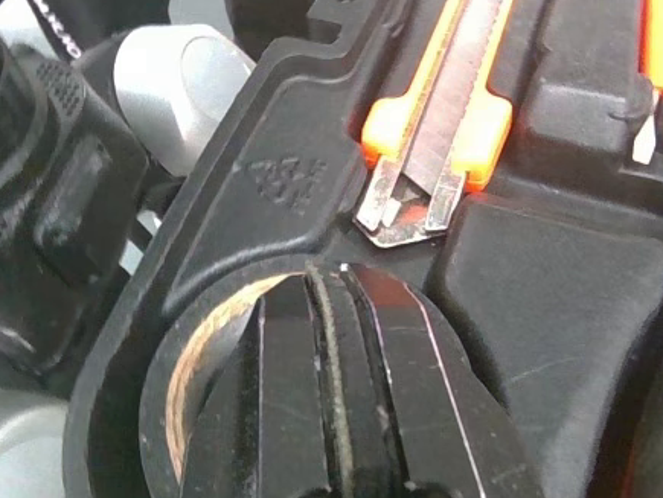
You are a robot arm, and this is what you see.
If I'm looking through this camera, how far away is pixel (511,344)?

About 3.8 inches.

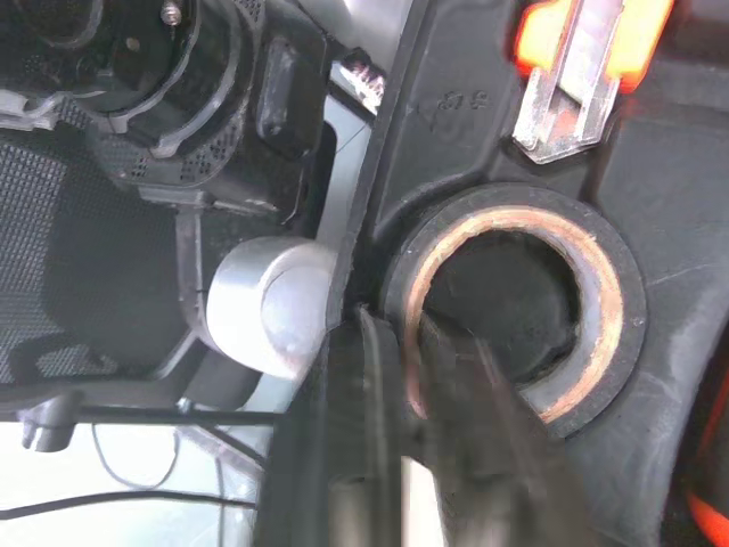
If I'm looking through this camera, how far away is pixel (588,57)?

About 3.7 inches.

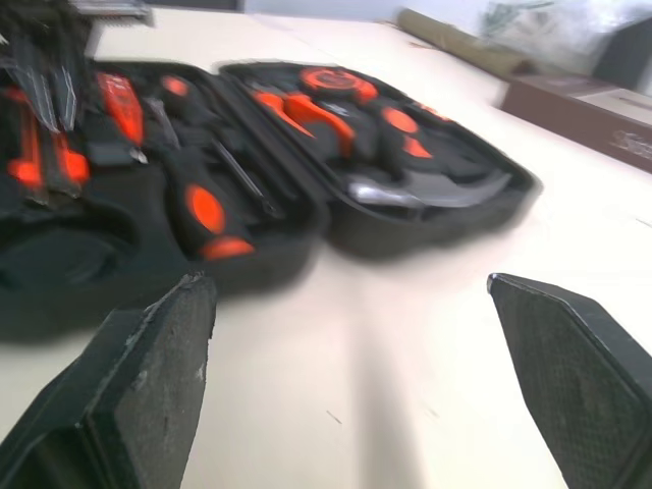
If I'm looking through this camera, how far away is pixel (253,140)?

About 9.4 inches.

